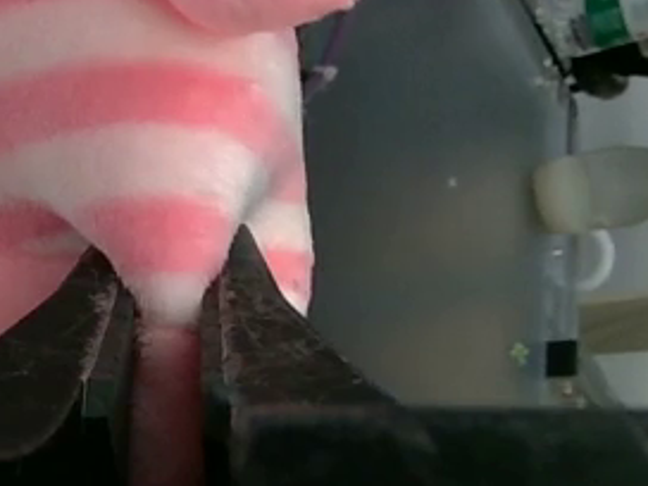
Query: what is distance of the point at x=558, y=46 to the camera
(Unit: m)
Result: 1.025
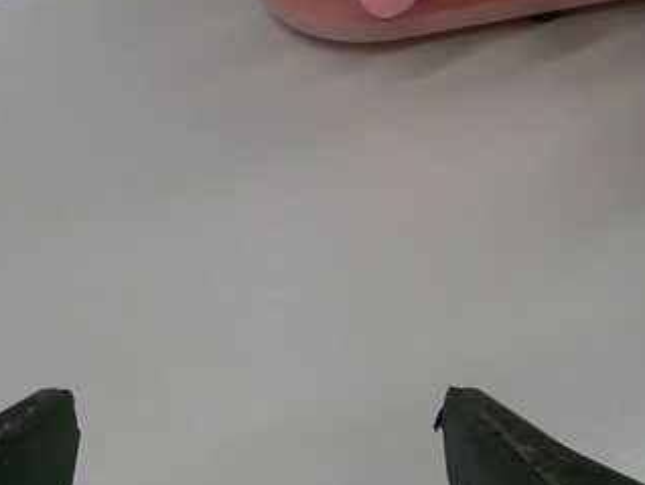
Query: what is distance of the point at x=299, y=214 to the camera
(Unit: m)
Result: 0.463
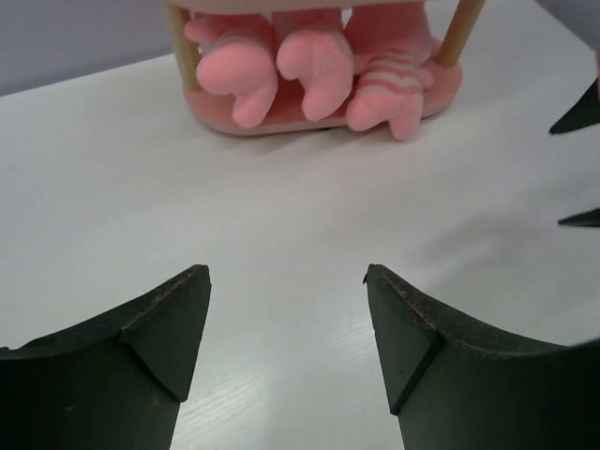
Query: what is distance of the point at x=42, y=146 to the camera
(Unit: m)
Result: 0.472
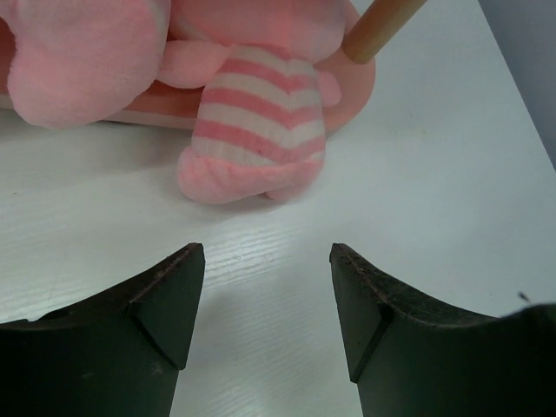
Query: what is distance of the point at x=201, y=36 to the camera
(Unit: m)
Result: 0.188
